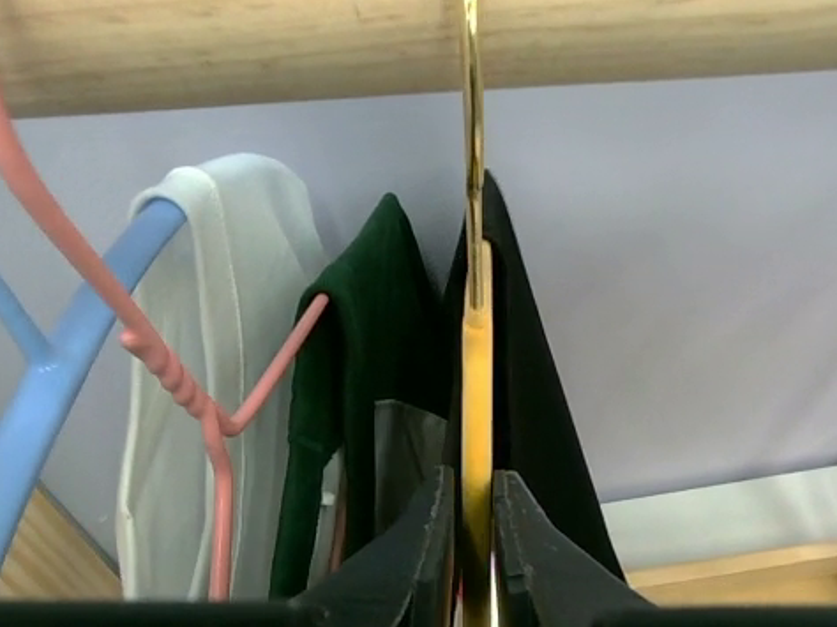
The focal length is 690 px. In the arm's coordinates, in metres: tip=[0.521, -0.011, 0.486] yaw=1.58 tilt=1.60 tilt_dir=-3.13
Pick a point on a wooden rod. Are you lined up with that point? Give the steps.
Wooden rod: pixel (117, 39)
Where the gripper would land if it went straight down: (477, 487)
Error right in the image ≈ -0.047 m
Error up in the image ≈ 0.006 m
Image right, in the arm's axes = (cos(yaw), sin(yaw)) = (cos(1.58), sin(1.58)) = (-0.009, 1.000)
Image up, in the arm's axes = (-sin(yaw), cos(yaw)) = (-1.000, -0.009)
Move = error right × image right + error up × image up = -0.047 × (-0.009, 1.000) + 0.006 × (-1.000, -0.009) = (-0.006, -0.047) m
Goal = tip + move = (0.521, -0.011) + (-0.006, -0.047) = (0.515, -0.058) m
Distance to move = √((-0.006)² + (-0.047)²) = 0.047 m
Lined up (within 0.02 m)? 0.047 ≥ 0.02, so no
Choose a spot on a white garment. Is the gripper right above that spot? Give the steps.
White garment: pixel (223, 287)
Where the gripper would land if it went straight down: (477, 487)
Error right in the image ≈ -0.076 m
Error up in the image ≈ 0.075 m
Image right, in the arm's axes = (cos(yaw), sin(yaw)) = (cos(1.58), sin(1.58)) = (-0.009, 1.000)
Image up, in the arm's axes = (-sin(yaw), cos(yaw)) = (-1.000, -0.009)
Move = error right × image right + error up × image up = -0.076 × (-0.009, 1.000) + 0.075 × (-1.000, -0.009) = (-0.074, -0.077) m
Goal = tip + move = (0.521, -0.011) + (-0.074, -0.077) = (0.447, -0.088) m
Distance to move = √((-0.074)² + (-0.077)²) = 0.107 m
Lined up (within 0.02 m)? 0.107 ≥ 0.02, so no
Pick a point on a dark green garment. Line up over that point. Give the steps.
Dark green garment: pixel (375, 348)
Where the gripper would land if it went straight down: (477, 487)
Error right in the image ≈ -0.041 m
Error up in the image ≈ 0.109 m
Image right, in the arm's axes = (cos(yaw), sin(yaw)) = (cos(1.58), sin(1.58)) = (-0.009, 1.000)
Image up, in the arm's axes = (-sin(yaw), cos(yaw)) = (-1.000, -0.009)
Move = error right × image right + error up × image up = -0.041 × (-0.009, 1.000) + 0.109 × (-1.000, -0.009) = (-0.109, -0.042) m
Goal = tip + move = (0.521, -0.011) + (-0.109, -0.042) = (0.412, -0.053) m
Distance to move = √((-0.109)² + (-0.042)²) = 0.117 m
Lined up before moving (within 0.02 m)? 0.117 ≥ 0.02, so no
